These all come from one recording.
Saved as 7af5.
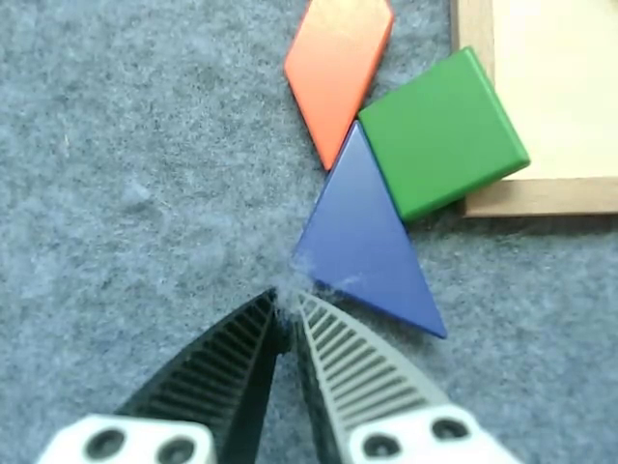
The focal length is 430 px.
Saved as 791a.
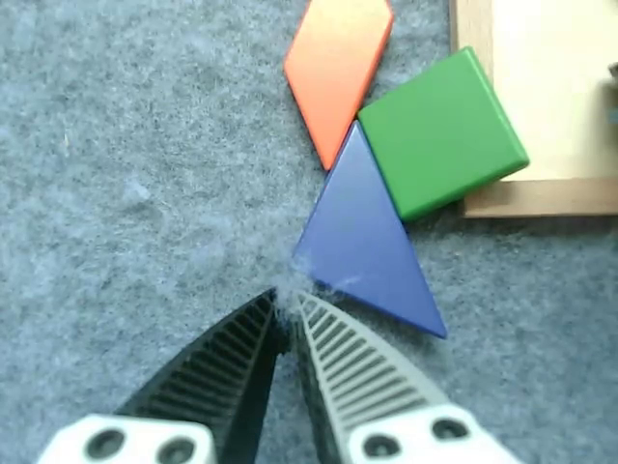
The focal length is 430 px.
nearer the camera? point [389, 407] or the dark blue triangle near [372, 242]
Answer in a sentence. Point [389, 407] is in front.
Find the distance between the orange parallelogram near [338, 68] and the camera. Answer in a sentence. The camera is 12.6 cm from the orange parallelogram near [338, 68].
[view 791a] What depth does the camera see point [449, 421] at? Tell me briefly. About 7.5 cm from the camera.
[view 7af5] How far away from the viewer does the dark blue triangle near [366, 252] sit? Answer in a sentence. It's about 12.0 cm away.
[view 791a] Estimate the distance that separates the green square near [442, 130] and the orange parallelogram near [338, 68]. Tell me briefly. Close to 3.5 cm.
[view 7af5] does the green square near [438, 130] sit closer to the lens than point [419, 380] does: No
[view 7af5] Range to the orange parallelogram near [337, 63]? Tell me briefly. About 12.6 cm from the camera.
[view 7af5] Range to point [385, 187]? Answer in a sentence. Point [385, 187] sits about 12.2 cm away.
